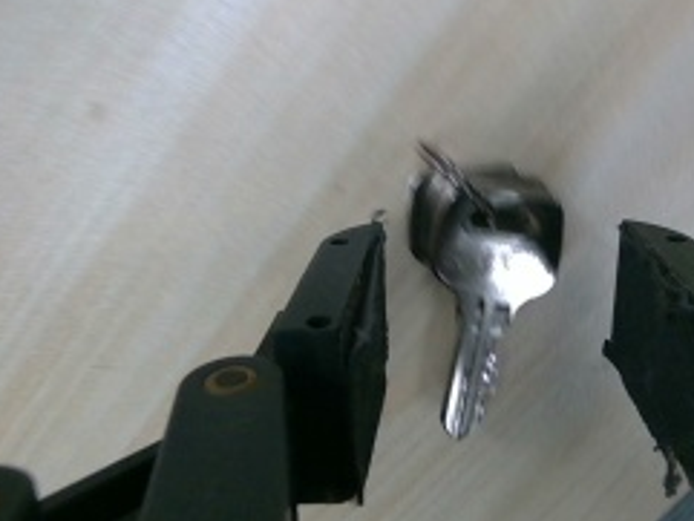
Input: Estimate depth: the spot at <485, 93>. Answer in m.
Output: approximately 0.115 metres
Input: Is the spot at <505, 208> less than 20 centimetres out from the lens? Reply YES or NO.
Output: YES
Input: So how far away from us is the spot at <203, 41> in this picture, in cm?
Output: approximately 11.8 centimetres
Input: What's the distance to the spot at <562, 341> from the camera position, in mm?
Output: approximately 129 millimetres
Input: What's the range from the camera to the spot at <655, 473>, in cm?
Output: approximately 13.6 centimetres
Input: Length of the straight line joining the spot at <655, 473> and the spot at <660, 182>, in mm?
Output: approximately 68 millimetres
